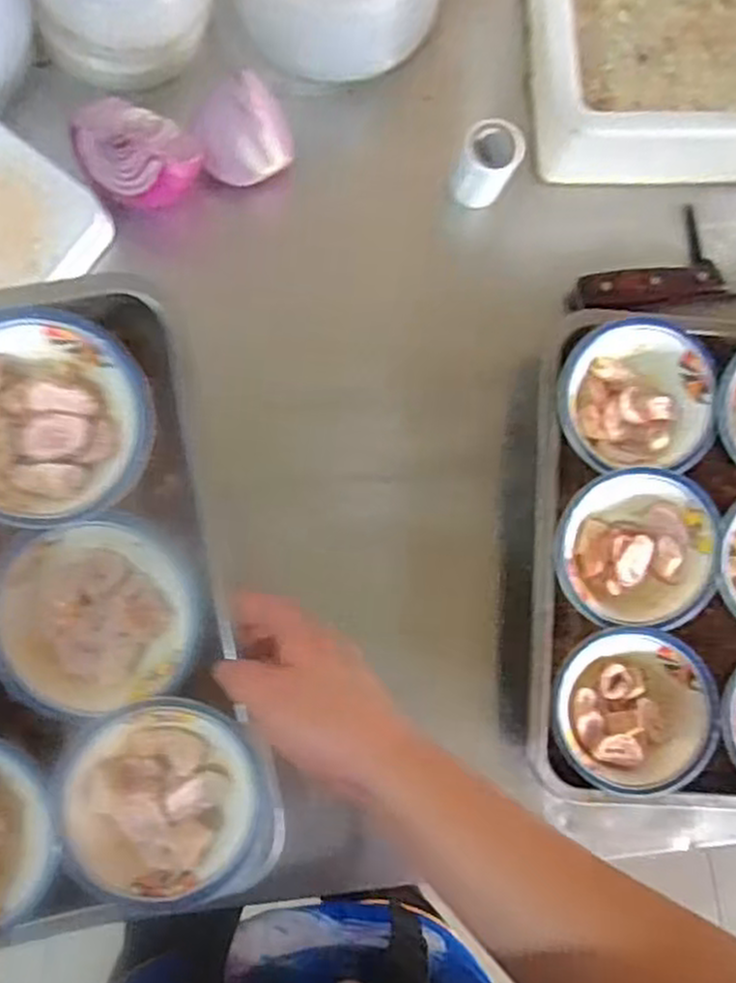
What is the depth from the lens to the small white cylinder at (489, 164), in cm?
62.6
